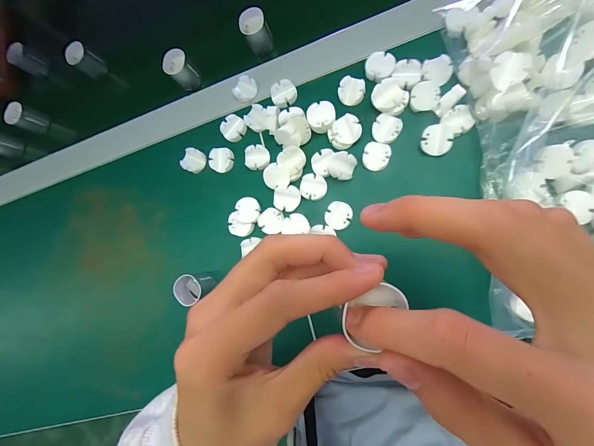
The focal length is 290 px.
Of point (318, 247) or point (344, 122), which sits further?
point (344, 122)

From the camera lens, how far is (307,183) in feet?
0.959

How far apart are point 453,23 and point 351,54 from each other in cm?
9.6

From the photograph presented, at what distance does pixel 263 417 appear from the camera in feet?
0.410

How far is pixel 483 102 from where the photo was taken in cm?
25.7

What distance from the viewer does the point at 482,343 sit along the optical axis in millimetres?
83

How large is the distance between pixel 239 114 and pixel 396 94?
0.539 feet

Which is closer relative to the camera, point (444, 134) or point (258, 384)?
point (258, 384)

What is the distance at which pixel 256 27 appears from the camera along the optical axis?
0.308 m

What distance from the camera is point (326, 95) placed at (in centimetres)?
29.8

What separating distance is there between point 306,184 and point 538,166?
0.657ft

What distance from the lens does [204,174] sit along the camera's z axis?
327mm

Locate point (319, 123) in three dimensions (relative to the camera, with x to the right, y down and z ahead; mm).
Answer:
(22, -98, 282)

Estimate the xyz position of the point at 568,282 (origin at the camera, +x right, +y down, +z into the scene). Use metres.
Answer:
(0.080, 0.018, 0.084)

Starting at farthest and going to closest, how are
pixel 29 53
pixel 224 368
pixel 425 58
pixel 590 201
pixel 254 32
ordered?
pixel 29 53 → pixel 254 32 → pixel 425 58 → pixel 590 201 → pixel 224 368

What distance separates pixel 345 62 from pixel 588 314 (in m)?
0.306

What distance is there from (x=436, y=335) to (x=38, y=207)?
18.40 inches

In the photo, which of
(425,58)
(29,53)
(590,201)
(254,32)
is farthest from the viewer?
(29,53)

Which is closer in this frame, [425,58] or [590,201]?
[590,201]

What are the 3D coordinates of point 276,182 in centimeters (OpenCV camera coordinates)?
(-2.1, -4.2, 29.5)

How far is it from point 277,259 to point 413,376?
0.070 metres

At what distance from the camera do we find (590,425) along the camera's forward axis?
0.230ft

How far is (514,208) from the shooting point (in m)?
0.090
